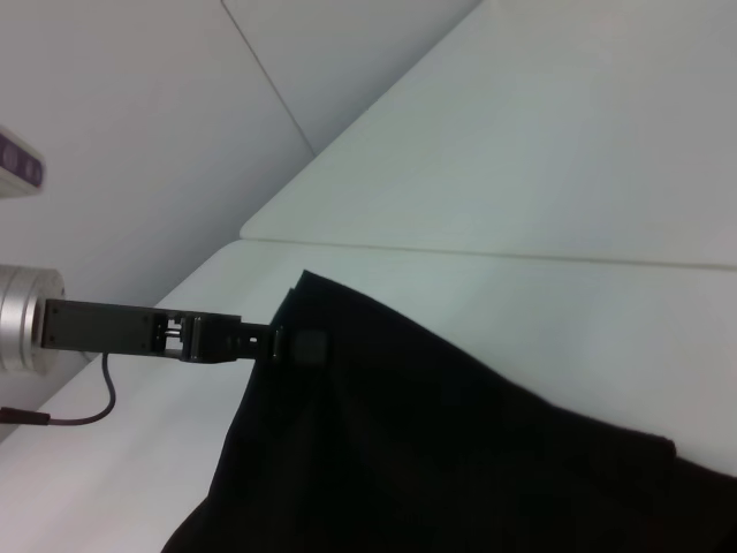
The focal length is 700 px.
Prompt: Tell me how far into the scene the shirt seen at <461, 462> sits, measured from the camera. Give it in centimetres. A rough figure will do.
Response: 37 centimetres

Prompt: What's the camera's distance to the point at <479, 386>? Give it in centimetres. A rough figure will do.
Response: 40 centimetres

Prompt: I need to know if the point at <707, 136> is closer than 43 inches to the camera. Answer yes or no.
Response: Yes

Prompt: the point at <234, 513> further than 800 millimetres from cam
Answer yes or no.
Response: No

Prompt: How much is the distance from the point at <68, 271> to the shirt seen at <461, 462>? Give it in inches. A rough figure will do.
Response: 23 inches

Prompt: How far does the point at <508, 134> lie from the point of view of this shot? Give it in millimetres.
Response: 668 millimetres

